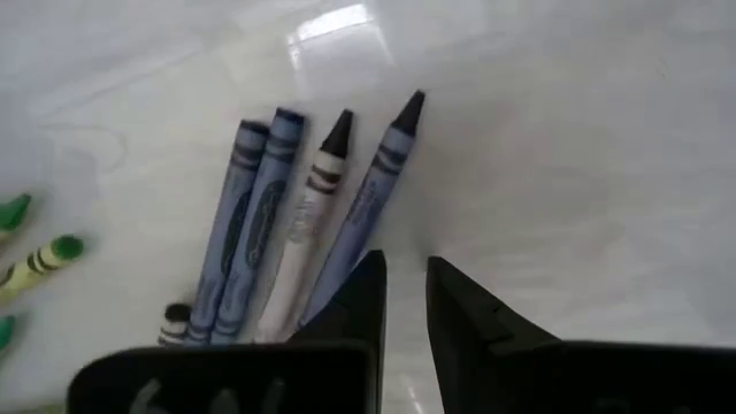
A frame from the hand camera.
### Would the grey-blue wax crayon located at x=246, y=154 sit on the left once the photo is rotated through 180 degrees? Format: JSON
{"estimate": "no"}

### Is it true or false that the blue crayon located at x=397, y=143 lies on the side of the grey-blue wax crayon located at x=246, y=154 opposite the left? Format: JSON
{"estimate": "true"}

